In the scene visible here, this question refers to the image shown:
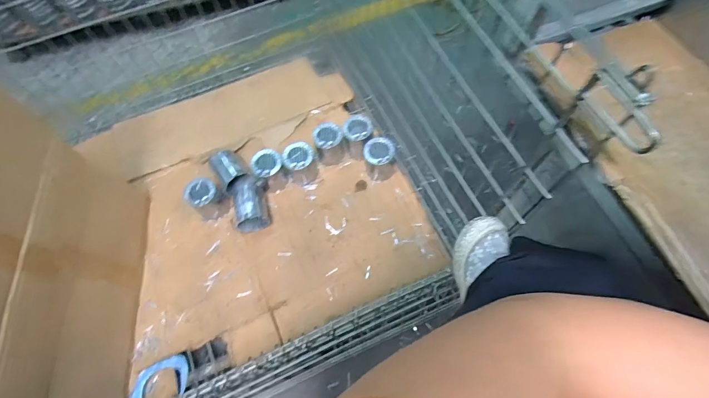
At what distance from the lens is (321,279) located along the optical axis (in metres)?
1.01

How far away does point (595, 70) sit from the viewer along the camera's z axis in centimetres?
35.1

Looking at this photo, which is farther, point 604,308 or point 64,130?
point 64,130

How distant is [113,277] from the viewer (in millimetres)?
973

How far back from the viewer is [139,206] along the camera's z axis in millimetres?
1081

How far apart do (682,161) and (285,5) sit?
1475 mm

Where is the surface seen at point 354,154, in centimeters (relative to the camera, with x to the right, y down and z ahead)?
(-0.1, -14.0, 117.4)

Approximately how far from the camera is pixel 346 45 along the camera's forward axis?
1.13 meters

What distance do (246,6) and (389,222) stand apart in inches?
41.19

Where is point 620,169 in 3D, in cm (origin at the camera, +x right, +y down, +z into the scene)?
(28.3, -3.2, 39.3)

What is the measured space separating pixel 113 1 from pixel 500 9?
1.46 meters

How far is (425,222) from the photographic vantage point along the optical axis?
104.8cm

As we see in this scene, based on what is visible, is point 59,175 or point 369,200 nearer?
point 59,175

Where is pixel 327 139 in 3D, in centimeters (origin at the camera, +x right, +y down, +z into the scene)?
(-7.8, -17.0, 106.3)

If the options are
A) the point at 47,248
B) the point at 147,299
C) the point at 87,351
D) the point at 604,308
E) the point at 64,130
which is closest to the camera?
the point at 604,308

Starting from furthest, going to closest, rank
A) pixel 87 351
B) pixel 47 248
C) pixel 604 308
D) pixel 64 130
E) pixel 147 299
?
pixel 64 130, pixel 147 299, pixel 87 351, pixel 47 248, pixel 604 308

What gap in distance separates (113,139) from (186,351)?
0.68 meters

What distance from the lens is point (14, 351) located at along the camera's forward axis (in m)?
0.66

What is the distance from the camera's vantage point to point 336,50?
1.19 meters

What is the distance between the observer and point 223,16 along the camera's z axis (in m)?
1.39

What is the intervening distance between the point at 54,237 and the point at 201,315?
0.38 m

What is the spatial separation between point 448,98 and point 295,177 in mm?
574

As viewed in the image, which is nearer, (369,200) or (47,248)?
(47,248)
